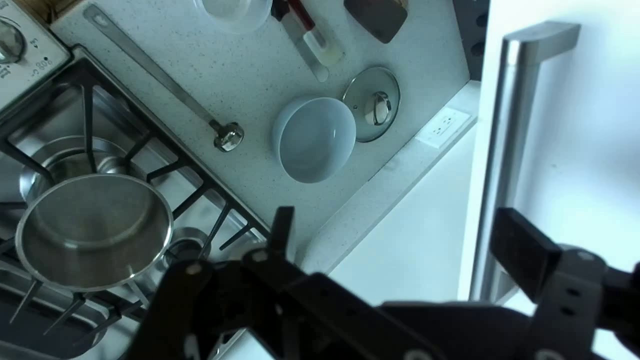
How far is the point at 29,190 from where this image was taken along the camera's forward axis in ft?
1.70

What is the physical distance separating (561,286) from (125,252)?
582mm

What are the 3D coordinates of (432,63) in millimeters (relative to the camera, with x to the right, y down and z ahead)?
(267, -288, 895)

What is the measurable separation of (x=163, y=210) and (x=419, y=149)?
0.64m

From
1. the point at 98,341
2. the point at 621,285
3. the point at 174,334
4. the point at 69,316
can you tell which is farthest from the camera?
the point at 98,341

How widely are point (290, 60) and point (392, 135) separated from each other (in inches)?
13.95

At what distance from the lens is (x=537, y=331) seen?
0.07m

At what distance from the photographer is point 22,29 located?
17.67 inches

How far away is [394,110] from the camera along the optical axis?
871 millimetres

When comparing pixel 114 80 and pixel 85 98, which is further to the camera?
pixel 114 80

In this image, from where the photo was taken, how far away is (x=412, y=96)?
90.1cm

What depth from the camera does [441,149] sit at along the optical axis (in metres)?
0.91

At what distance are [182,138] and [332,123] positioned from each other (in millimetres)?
297

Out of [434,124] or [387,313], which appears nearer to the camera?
[387,313]

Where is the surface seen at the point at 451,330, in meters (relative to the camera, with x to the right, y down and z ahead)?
(0.030, 0.035, 0.087)

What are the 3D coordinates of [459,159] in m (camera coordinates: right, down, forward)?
(0.326, -0.051, 0.878)

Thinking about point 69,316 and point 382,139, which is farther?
point 382,139

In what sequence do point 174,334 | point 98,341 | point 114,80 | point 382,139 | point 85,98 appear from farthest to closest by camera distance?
point 382,139 → point 98,341 → point 114,80 → point 85,98 → point 174,334

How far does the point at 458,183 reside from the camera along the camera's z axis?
840 millimetres

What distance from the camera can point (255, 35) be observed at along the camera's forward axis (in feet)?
2.06

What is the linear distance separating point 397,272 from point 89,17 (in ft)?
2.25

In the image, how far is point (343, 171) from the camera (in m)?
0.87

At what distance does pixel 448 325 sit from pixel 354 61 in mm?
732
